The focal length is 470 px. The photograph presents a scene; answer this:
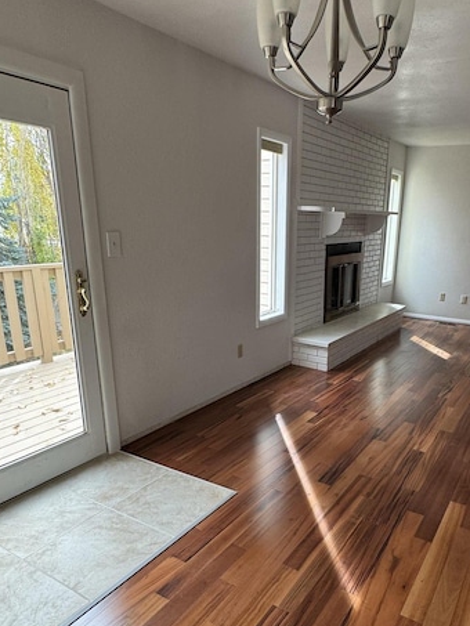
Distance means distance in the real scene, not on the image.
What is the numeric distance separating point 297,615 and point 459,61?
3.21 meters

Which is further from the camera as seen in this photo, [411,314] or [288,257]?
[411,314]

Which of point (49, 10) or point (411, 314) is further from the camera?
point (411, 314)

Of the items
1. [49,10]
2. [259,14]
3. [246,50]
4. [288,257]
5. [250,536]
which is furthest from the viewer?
[288,257]

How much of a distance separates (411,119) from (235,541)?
440 cm

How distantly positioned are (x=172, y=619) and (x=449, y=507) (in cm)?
143

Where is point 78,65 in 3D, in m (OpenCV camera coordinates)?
(-0.71, -1.13, 2.50)

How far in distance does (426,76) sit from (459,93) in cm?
58

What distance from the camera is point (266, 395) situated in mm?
3669

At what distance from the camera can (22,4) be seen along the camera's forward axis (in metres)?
2.28

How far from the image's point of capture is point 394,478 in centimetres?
240

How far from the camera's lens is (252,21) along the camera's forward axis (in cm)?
260

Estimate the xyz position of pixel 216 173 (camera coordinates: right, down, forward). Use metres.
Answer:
(-0.09, -0.90, 3.34)

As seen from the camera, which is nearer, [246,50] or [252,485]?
[252,485]

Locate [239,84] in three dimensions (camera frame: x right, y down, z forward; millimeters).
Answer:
(73, -1537, 3489)

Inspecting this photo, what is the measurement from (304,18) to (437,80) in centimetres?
144

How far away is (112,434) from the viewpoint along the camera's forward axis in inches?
110

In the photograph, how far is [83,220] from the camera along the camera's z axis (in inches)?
101

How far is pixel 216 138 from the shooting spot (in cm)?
331

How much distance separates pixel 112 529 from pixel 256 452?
973mm

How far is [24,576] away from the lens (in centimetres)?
183

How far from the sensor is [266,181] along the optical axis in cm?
409

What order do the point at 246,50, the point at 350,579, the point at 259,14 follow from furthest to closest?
the point at 246,50 → the point at 350,579 → the point at 259,14
